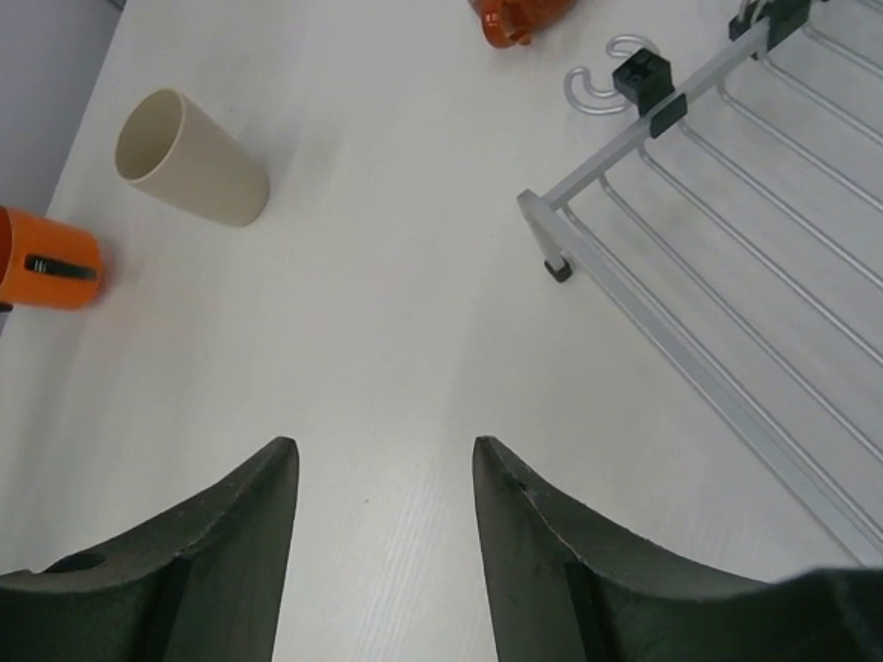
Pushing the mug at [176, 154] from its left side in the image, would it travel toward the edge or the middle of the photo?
the middle
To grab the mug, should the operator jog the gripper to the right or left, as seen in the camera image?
left
